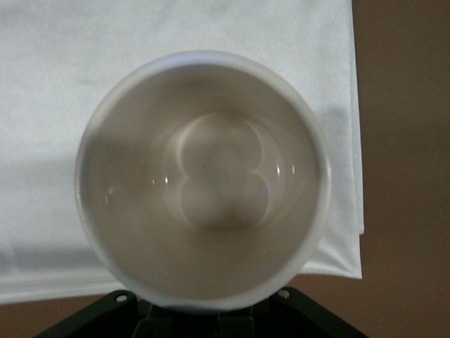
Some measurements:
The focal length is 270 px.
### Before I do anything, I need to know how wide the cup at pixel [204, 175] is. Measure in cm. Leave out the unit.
9.7

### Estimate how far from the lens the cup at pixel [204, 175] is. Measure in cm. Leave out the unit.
19.1

